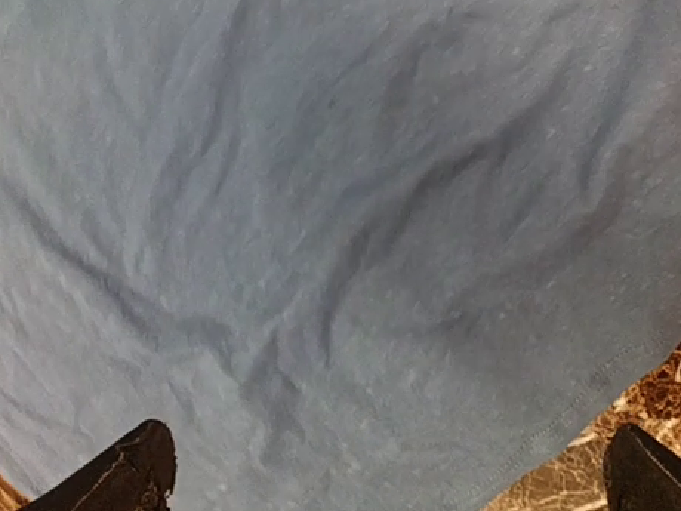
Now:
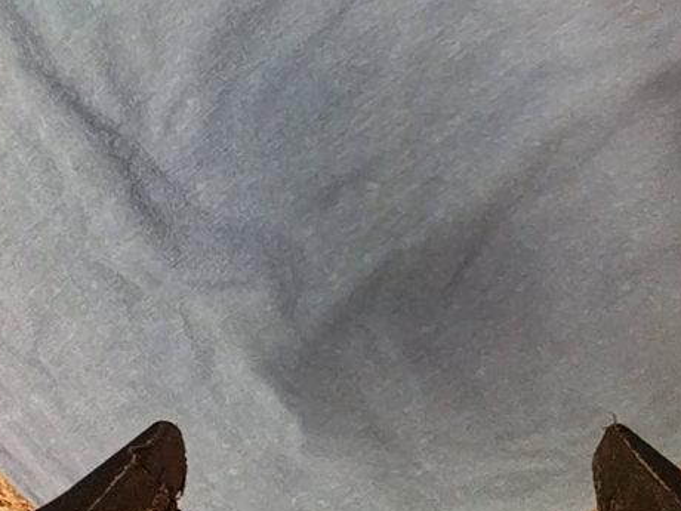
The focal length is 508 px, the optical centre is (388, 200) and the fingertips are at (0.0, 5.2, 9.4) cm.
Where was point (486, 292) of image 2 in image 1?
[350, 338]
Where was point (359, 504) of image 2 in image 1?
[316, 501]
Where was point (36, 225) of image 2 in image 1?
[67, 340]
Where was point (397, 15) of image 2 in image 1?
[253, 178]
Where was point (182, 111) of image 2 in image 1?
[143, 257]
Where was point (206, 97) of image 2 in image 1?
[155, 246]
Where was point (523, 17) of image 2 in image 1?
[329, 160]
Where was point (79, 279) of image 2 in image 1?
[100, 368]
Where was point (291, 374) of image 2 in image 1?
[241, 408]
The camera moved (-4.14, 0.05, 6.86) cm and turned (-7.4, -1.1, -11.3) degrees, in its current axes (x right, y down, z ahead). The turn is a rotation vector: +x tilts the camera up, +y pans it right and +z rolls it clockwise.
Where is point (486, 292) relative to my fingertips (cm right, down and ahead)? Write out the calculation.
In image 1: (350, 338)
Lens distortion: small
With the camera's turn undone = (350, 338) rotated by (7.4, 1.1, 11.3) degrees = (341, 261)
Shift in x = 341 - 486 = -145 px
Pixels from centre = 341 - 388 = -47 px
Depth = (focal length * move right - pixels from centre * move ahead) / shift = (508 * (-4.14) - (-47) * 6.86) / (-145) = (-2103.12 - (-322.42)) / (-145) = -1780.7 / (-145) = 12.3 cm
Right of the camera = (x - centre x) * depth / focal length = (486 - 388) * 12.3 / 508 = 2.4 cm
Down from the camera = (y - centre y) * depth / focal length = (292 - 200) * 12.3 / 508 = 2.2 cm
From the fingertips = (right, down, depth) - fingertips = (2.4, 2.2, 12.3) - (0.0, 5.2, 9.4) = (2.4, -3.0, 2.9) cm
Between the fingers? no
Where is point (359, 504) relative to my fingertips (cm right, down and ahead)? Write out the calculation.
In image 1: (316, 501)
Lens distortion: too large to triangulate
Depth by eye ~ 14.3 cm
Right of the camera ~ -1.0 cm
Down from the camera ~ 9.7 cm
From the fingertips = (right, down, depth) - fingertips = (-1.0, 9.7, 14.3) - (0.0, 5.2, 9.4) = (-1.0, 4.5, 4.9) cm
Between the fingers? no
